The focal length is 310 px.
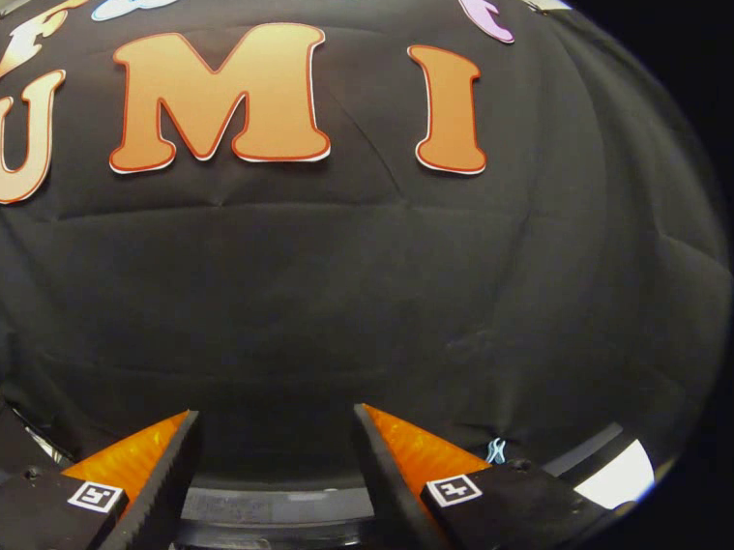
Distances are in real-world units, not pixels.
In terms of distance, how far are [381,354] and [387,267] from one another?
21.1 cm

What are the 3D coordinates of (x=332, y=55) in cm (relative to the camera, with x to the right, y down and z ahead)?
(-2.0, -44.8, 41.9)

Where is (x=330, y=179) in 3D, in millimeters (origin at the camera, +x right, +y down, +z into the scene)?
(-53, -181, 492)

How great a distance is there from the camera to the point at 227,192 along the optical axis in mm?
449

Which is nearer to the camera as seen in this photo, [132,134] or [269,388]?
[132,134]

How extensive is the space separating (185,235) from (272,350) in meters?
0.294

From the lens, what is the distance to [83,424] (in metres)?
0.489

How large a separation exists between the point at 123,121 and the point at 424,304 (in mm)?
691

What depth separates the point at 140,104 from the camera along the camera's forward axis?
344 mm

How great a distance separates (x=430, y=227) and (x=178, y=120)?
0.494 meters

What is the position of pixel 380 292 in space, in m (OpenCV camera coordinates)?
(0.026, 0.037, 0.584)

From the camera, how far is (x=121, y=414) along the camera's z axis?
1.675ft

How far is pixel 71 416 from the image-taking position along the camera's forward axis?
470 mm

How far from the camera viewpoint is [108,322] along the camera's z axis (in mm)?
445

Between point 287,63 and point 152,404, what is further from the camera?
point 152,404

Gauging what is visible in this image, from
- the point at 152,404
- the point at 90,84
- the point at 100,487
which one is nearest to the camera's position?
the point at 100,487

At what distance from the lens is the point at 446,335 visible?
0.669 metres

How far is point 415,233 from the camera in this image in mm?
568

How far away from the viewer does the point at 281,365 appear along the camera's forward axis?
575mm

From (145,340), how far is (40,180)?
1.463 feet

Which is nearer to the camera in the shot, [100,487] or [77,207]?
[100,487]

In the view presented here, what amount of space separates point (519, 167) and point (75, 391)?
1229 millimetres

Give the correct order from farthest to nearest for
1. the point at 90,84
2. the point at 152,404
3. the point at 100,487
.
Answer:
1. the point at 152,404
2. the point at 90,84
3. the point at 100,487
